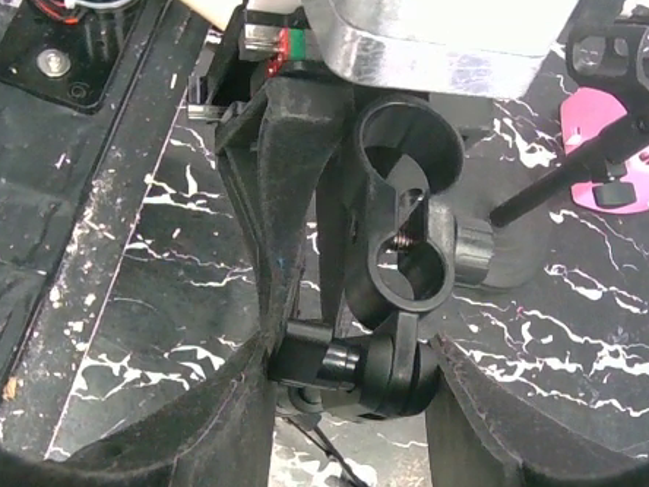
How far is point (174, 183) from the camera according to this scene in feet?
1.32

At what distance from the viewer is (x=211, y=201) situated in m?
0.41

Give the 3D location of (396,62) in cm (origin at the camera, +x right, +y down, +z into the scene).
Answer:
(1.2, -3.1, 9.9)

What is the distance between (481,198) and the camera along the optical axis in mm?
455

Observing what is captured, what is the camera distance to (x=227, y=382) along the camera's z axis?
0.10m

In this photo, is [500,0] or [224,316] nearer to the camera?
[500,0]

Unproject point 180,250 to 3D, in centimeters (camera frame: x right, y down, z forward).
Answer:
(-9.6, 0.5, 39.1)

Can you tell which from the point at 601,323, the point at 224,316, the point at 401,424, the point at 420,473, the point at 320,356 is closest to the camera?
the point at 420,473

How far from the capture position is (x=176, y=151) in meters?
0.41

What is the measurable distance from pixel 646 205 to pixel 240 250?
0.37 metres

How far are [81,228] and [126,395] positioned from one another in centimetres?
11.3

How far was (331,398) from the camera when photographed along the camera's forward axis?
12.7 cm

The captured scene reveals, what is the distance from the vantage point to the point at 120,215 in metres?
0.39

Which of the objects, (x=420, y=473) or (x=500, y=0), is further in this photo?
(x=500, y=0)

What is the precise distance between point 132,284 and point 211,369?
7.5cm

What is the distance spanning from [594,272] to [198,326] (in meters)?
0.34

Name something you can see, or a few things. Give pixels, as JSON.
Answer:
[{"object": "black ring-shaped plastic clip", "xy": [404, 228]}]

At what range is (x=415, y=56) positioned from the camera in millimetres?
99
